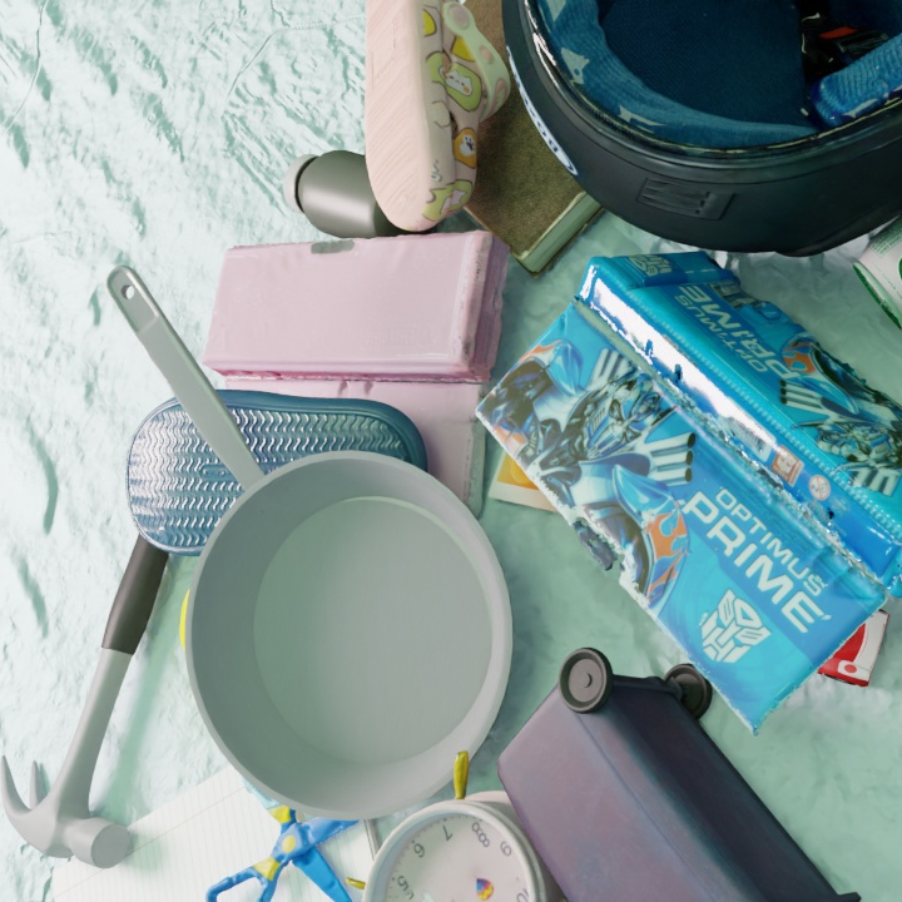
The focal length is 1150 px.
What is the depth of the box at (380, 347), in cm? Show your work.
Endpoints: (201, 363), (495, 363)
Actual size ~ 18.9 cm
Size in pixels = 495 - 201 = 294 px
Depth = focal length * actual size / size in pixels = 1150 * 18.9 / 294 = 73.9 cm
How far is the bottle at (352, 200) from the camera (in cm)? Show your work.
Endpoints: (290, 167), (404, 231)
Actual size ~ 9.0 cm
Size in pixels = sqrt((404 - 290)**2 + (231 - 167)**2) = 131 px
Depth = focal length * actual size / size in pixels = 1150 * 9.0 / 131 = 79.0 cm
